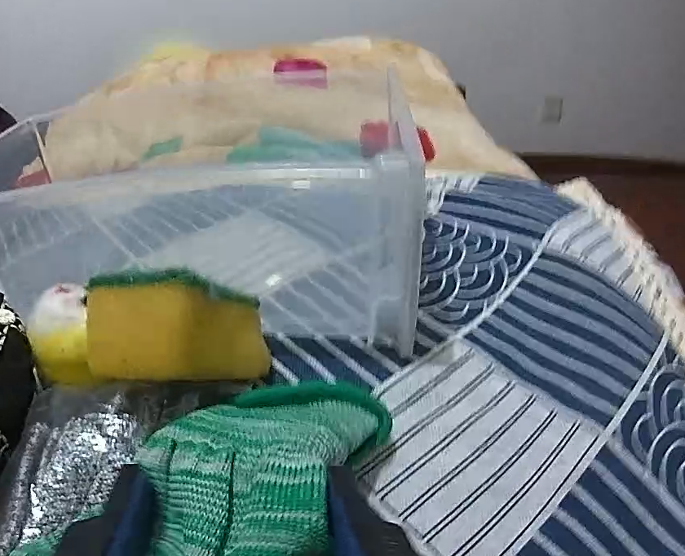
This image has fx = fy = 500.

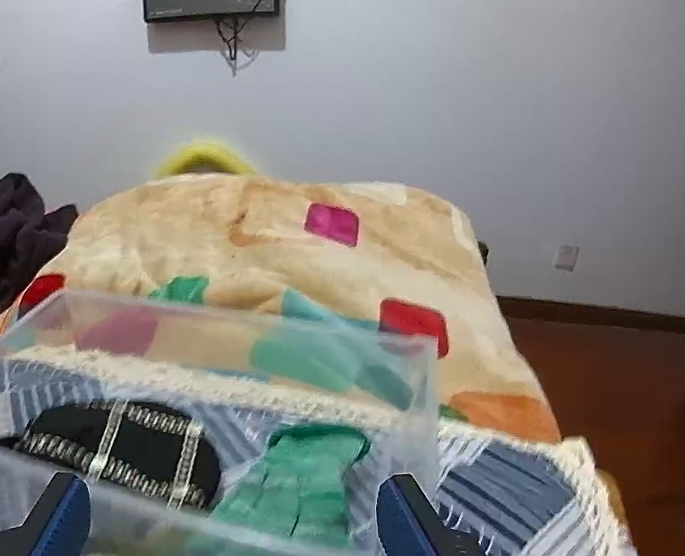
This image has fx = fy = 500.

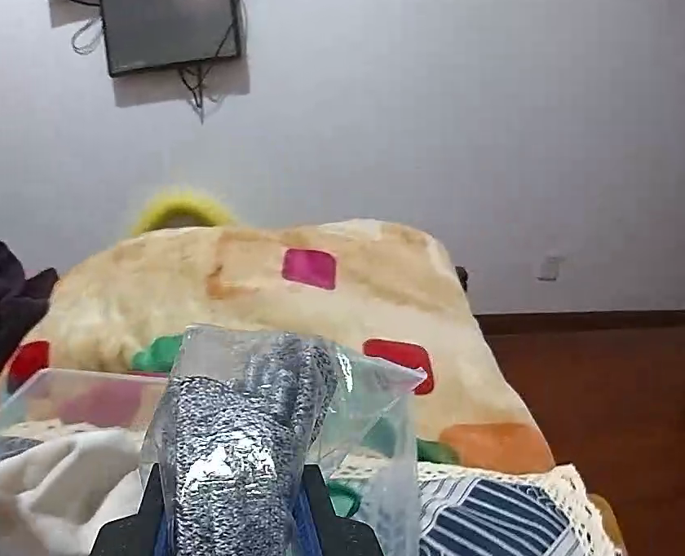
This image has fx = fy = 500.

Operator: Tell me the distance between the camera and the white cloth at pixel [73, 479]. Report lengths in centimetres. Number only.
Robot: 19.1
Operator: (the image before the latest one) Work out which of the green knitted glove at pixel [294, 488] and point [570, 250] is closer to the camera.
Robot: green knitted glove at pixel [294, 488]
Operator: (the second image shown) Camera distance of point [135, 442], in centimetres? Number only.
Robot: 24.0
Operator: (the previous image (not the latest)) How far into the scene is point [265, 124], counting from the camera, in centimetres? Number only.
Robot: 150.4
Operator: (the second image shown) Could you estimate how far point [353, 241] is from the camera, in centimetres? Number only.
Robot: 76.9
